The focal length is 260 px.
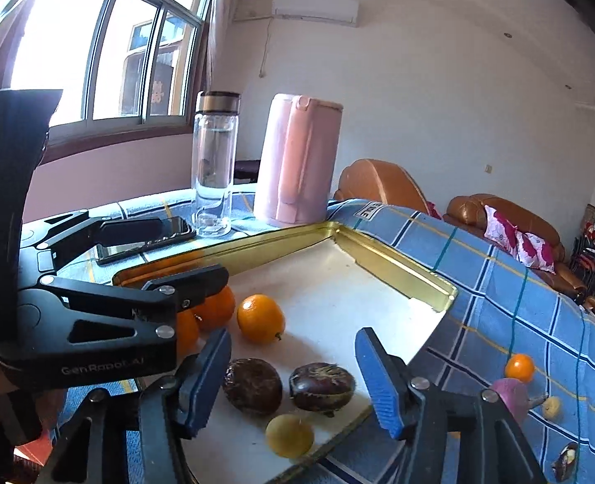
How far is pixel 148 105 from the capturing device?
129.0 cm

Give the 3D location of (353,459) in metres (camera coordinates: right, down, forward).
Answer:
(0.037, 0.136, 0.114)

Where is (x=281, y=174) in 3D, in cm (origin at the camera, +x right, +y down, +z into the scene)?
(-2.2, -9.5, 34.8)

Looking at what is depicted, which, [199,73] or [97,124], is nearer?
[97,124]

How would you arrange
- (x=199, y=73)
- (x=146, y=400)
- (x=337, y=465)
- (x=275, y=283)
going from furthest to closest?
1. (x=199, y=73)
2. (x=275, y=283)
3. (x=337, y=465)
4. (x=146, y=400)

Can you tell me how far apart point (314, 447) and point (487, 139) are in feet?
10.037

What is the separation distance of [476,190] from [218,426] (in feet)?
9.907

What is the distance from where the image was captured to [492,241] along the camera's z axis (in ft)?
5.772

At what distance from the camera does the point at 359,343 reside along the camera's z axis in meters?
0.109

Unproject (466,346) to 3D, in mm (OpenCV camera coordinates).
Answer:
(191, 111, 220)

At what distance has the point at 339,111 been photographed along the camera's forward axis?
378 mm

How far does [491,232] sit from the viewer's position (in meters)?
1.818

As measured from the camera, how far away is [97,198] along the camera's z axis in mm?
1020

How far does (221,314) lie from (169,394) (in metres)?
0.125

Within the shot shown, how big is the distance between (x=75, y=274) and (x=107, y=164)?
1.180 metres

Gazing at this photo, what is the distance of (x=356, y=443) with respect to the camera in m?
0.126

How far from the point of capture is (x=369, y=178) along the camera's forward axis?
1.406m

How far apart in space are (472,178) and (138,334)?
2984 mm

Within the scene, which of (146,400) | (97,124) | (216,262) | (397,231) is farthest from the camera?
(97,124)

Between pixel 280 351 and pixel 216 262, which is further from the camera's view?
pixel 216 262

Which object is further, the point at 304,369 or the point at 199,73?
the point at 199,73

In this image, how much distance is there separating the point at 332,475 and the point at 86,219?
0.235 m

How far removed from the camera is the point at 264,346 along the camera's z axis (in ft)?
0.626
